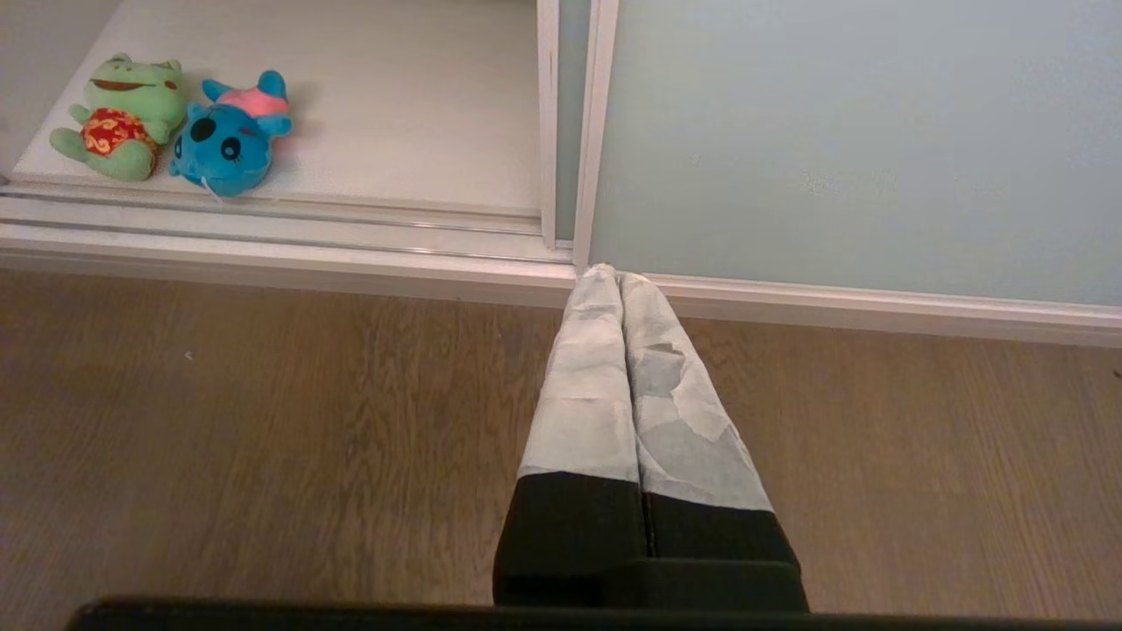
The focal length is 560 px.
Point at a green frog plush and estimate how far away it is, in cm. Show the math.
Position in the image: (130, 119)
Opposite edges: (92, 167), (153, 64)
Span in pixels = √((153 − 92)² + (167 − 64)²) = 120 px
True span ≈ 16.2 cm
Depth = focal length × true span / span in pixels = 560 × 16.2 / 120 = 75.6 cm
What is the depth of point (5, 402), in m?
0.72
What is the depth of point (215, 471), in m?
0.69
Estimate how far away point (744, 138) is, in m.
0.52
